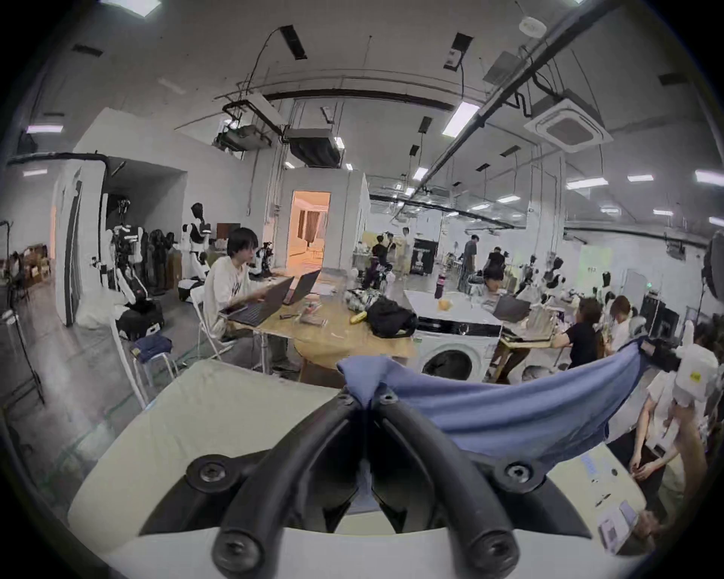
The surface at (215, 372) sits 0.79 metres from the camera.
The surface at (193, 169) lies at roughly 2.98 metres from the camera.
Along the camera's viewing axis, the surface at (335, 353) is 1.44 metres out.
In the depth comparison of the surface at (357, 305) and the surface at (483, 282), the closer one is the surface at (357, 305).
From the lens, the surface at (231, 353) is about 1.84 metres away.
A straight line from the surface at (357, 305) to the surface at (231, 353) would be 1.49 metres long.
